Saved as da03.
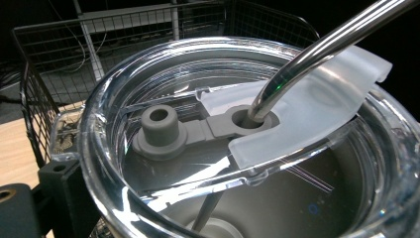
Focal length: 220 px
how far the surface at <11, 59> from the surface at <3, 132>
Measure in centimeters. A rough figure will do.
Roughly 182 centimetres in a straight line.
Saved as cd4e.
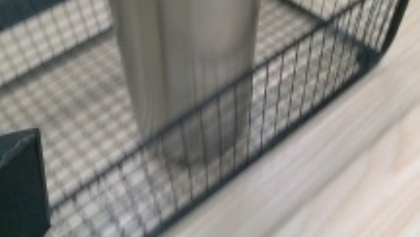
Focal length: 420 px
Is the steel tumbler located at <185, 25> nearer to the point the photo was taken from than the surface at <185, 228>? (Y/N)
Y
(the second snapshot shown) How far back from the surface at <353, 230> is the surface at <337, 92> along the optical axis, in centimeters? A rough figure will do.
It's 7 centimetres deeper.
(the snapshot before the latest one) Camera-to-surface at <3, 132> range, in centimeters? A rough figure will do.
That's 34 centimetres.
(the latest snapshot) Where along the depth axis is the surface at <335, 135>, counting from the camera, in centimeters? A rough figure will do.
It's about 33 centimetres away.
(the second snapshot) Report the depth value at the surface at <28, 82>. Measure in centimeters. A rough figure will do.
About 38 centimetres.
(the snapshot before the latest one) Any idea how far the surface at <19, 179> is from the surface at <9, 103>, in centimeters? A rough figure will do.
Just about 153 centimetres.
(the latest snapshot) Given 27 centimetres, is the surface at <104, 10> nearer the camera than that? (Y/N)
N
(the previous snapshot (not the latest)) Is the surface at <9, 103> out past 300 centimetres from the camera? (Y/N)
N
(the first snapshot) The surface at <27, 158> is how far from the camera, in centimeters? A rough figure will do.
The depth is 31 centimetres.
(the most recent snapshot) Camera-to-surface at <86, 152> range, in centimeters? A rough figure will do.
Looks like 33 centimetres.
